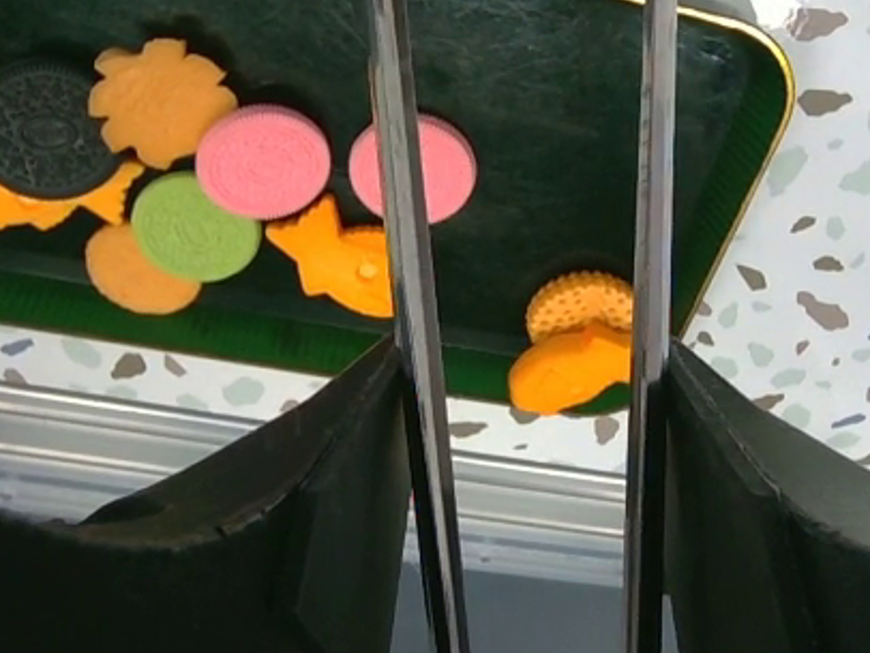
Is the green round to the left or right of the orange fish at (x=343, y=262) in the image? left
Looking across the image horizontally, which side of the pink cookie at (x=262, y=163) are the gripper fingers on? right
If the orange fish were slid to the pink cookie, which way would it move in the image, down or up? up
